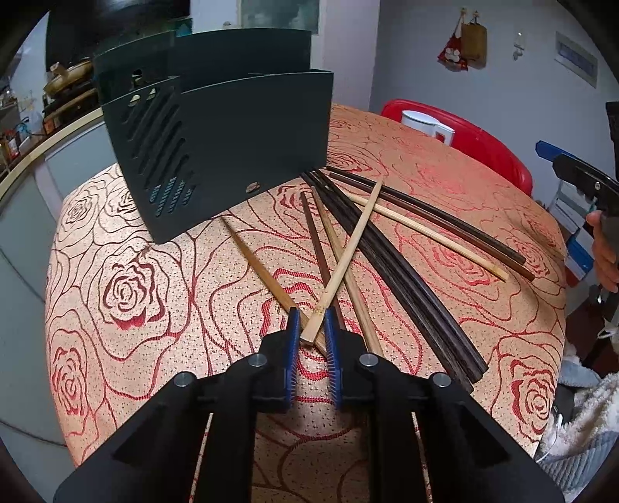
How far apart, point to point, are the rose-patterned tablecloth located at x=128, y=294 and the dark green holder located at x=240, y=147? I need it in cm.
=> 14.7 cm
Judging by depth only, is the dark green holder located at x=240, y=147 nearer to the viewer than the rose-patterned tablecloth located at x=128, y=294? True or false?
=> false
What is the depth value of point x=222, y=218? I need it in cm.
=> 19.9 cm
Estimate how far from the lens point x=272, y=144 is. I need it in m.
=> 0.198 m
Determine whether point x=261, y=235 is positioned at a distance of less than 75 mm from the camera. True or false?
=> false
